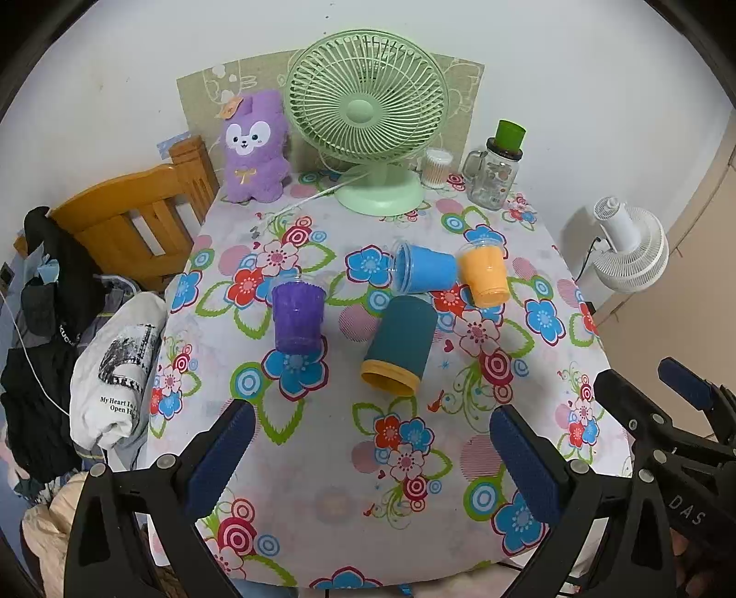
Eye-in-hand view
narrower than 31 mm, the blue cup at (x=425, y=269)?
no
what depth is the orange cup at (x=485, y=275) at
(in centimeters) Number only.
36
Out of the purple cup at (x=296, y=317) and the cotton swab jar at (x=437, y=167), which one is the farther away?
cotton swab jar
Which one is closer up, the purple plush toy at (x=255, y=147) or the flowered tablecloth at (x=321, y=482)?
flowered tablecloth
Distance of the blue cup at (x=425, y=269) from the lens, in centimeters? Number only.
35
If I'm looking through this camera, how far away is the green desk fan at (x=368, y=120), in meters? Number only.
0.29
